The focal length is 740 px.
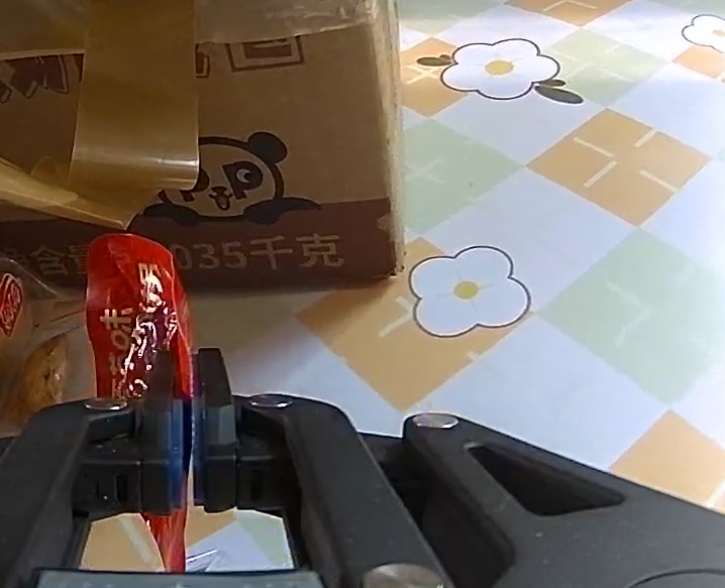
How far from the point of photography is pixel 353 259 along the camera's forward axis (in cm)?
24.4

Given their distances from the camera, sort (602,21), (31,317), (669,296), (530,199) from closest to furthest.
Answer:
1. (669,296)
2. (31,317)
3. (530,199)
4. (602,21)

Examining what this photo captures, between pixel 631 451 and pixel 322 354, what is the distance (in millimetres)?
100

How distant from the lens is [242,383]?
23.1cm

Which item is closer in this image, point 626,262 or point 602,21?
point 626,262

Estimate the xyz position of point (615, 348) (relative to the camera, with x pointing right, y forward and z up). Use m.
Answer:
(0.078, 0.222, -0.018)

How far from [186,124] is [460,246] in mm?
124

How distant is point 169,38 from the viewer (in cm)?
17.4

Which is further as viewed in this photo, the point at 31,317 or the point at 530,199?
the point at 530,199

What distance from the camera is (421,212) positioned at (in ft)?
0.91

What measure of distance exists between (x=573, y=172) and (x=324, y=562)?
0.24 m

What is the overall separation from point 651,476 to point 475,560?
137 mm

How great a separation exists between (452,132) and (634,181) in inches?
3.16

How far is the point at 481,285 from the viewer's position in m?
0.25

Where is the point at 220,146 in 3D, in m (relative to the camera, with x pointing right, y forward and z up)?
(-0.041, 0.213, 0.043)

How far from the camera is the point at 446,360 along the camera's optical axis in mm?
228

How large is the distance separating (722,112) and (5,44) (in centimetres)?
28.1

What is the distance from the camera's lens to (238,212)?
23.1 cm

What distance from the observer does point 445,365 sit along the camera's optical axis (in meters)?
0.23

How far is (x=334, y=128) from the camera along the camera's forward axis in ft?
0.68

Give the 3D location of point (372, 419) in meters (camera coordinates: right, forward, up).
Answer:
(0.004, 0.217, -0.036)

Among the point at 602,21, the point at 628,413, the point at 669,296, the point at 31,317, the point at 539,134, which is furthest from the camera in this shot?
the point at 602,21

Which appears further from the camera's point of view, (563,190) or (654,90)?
(654,90)
